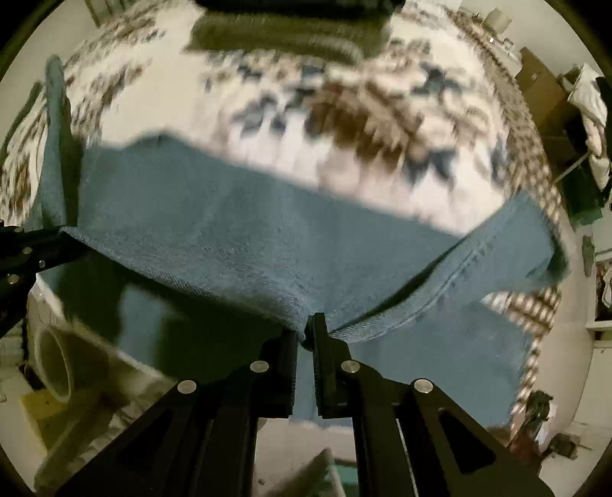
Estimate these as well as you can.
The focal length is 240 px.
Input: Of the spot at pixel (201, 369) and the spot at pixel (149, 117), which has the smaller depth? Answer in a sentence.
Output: Between the spot at pixel (201, 369) and the spot at pixel (149, 117), the one closer to the camera is the spot at pixel (201, 369).
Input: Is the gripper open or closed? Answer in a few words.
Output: Closed, or nearly so
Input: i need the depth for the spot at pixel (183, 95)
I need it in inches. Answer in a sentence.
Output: From the lens, the spot at pixel (183, 95) is about 7.3 inches away.
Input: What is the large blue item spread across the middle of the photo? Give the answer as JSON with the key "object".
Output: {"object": "piece of fabric"}
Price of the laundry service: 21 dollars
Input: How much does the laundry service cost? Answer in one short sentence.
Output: The laundry service costs 21 dollars.
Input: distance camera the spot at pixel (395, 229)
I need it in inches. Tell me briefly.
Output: The depth of the spot at pixel (395, 229) is 7.0 inches.
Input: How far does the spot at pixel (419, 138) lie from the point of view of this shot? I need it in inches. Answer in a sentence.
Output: As far as I can tell, the spot at pixel (419, 138) is 7.7 inches from the camera.
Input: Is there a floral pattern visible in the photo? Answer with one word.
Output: Yes
